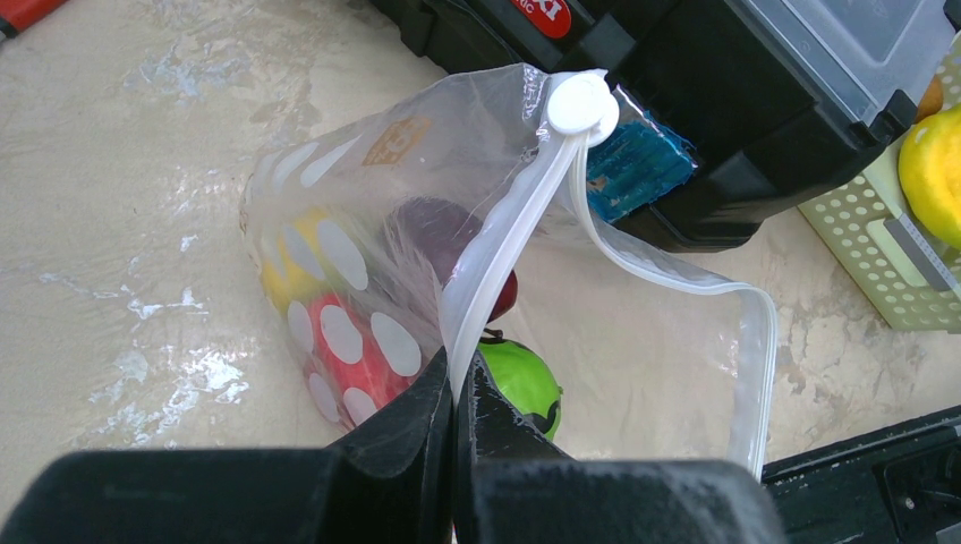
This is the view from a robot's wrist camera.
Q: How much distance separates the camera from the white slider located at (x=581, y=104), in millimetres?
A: It's roughly 115 millimetres from the lens.
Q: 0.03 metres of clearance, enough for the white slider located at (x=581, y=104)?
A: Yes.
